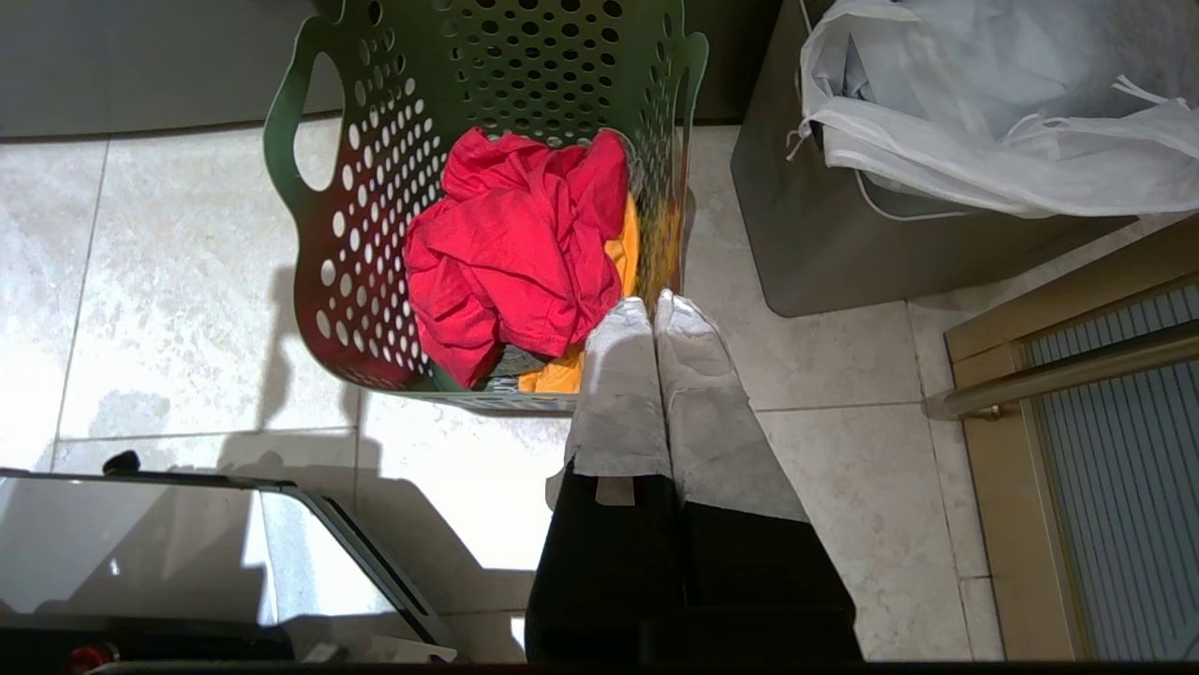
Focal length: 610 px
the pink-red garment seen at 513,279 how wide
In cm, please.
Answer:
20.1 centimetres wide.
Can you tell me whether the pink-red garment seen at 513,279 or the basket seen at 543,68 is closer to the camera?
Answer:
The pink-red garment is nearer.
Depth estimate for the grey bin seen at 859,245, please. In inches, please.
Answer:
Looks like 20.4 inches.
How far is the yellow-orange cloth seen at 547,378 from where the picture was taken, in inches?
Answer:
26.0 inches from the camera.
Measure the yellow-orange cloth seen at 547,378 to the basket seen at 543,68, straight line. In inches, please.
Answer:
That's roughly 12.9 inches.
